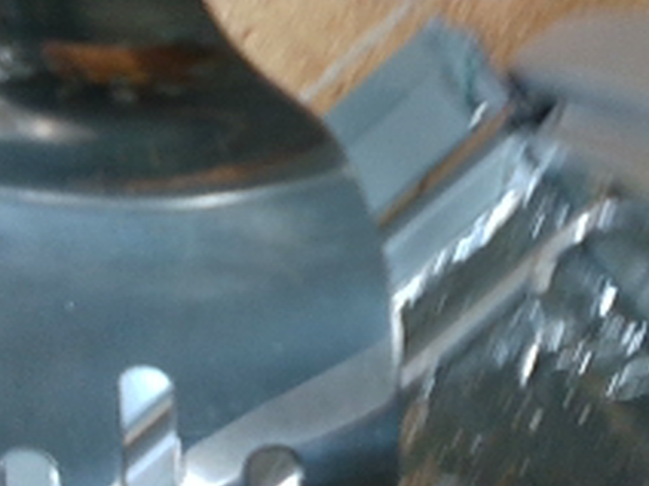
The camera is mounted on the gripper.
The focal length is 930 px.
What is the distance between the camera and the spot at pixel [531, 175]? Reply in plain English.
The depth of the spot at pixel [531, 175] is 175 millimetres.
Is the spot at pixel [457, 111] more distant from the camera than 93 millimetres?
Yes.
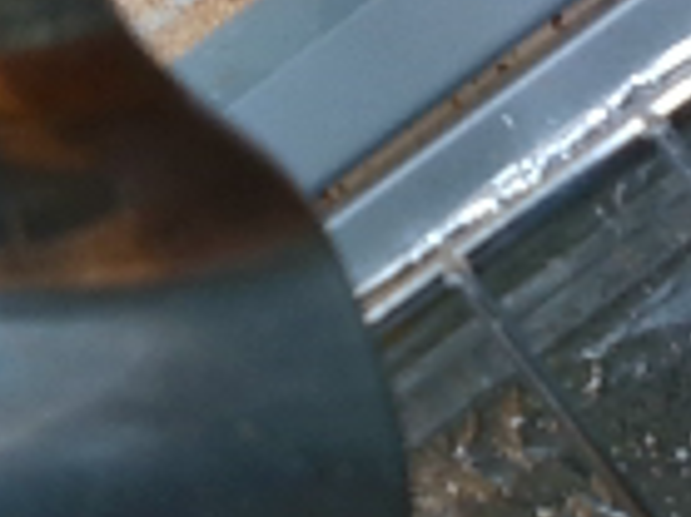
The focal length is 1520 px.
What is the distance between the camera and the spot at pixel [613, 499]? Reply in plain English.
The depth of the spot at pixel [613, 499] is 182 millimetres.
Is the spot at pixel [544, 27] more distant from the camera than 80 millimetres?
Yes.
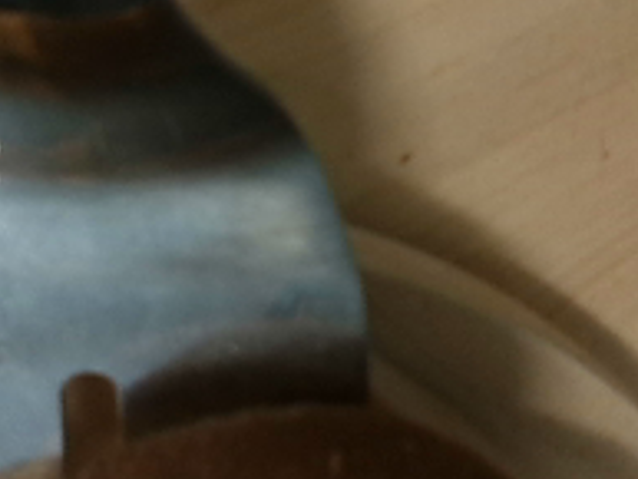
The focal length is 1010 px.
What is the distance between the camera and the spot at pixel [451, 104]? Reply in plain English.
The depth of the spot at pixel [451, 104] is 119 millimetres.
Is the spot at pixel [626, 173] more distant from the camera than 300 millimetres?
No.
